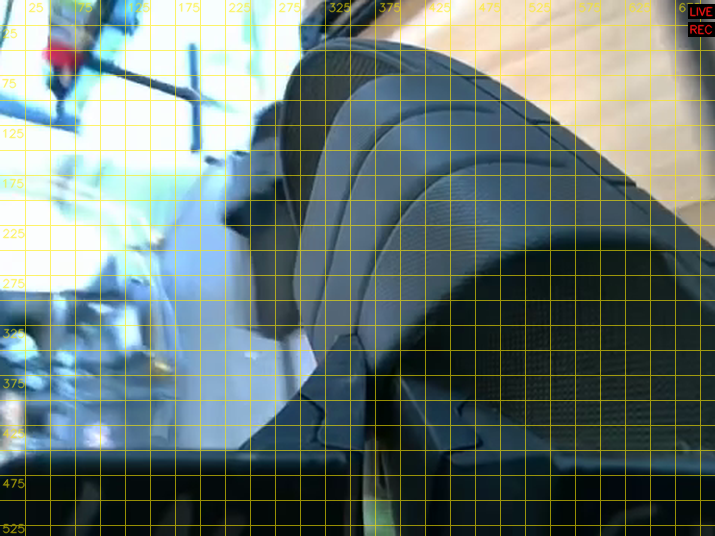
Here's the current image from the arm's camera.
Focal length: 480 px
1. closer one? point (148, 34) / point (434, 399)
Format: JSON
{"result": "point (434, 399)"}
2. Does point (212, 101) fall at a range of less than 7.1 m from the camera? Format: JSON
{"result": true}
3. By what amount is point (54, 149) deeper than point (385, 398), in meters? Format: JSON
{"result_m": 2.84}
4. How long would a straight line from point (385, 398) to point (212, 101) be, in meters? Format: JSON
{"result_m": 3.16}
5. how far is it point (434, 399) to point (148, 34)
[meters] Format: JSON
{"result_m": 3.49}
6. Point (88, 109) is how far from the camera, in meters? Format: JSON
{"result_m": 2.92}
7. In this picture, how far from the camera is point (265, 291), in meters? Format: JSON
{"result_m": 0.47}
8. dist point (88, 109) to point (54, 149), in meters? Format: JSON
{"result_m": 0.34}
